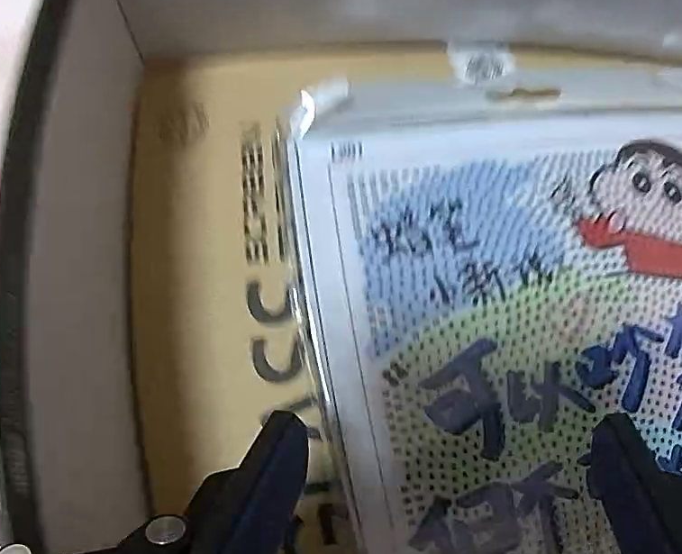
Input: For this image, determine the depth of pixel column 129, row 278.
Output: Around 6.7 in.
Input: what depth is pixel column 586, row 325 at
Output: Around 6.1 in.
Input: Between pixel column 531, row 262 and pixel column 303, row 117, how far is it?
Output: Around 3.3 in.
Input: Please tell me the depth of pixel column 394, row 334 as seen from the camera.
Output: Around 6.0 in.
